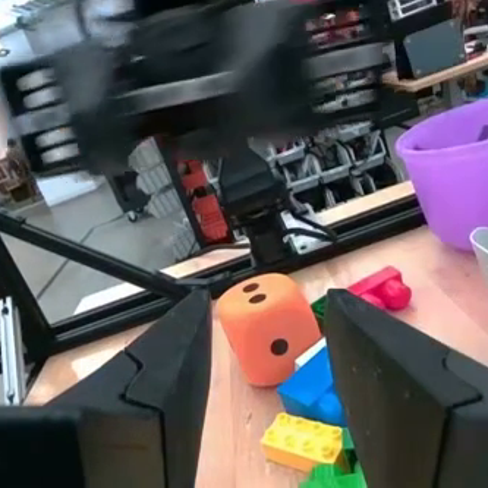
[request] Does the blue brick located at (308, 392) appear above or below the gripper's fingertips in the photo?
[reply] below
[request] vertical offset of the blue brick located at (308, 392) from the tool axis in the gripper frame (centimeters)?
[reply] down 20.0
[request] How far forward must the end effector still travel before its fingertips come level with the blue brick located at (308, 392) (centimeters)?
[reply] 21.1
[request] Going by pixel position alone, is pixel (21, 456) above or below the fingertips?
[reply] below
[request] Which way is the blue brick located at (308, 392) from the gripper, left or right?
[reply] right
